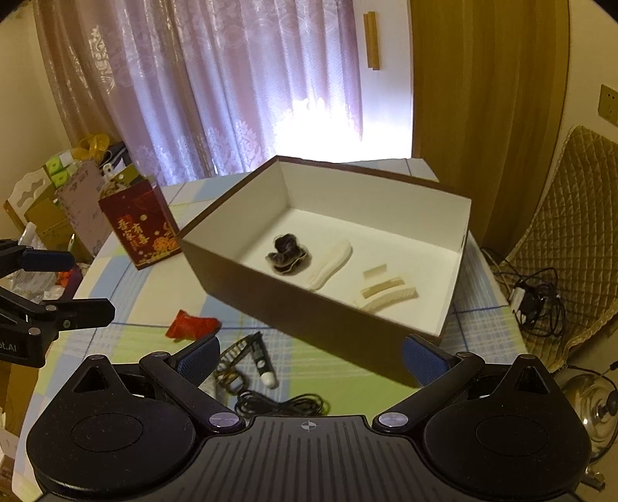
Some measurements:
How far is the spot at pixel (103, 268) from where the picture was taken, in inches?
The depth is 20.3 inches.
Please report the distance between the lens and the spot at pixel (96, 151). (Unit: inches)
It's roughly 45.3 inches from the lens.
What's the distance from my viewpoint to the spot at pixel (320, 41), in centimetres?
I'd say 105.6 centimetres.
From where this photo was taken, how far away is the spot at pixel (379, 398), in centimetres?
29.1 centimetres or so.
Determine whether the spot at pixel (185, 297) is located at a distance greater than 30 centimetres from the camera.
Yep
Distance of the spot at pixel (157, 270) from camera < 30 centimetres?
Nope
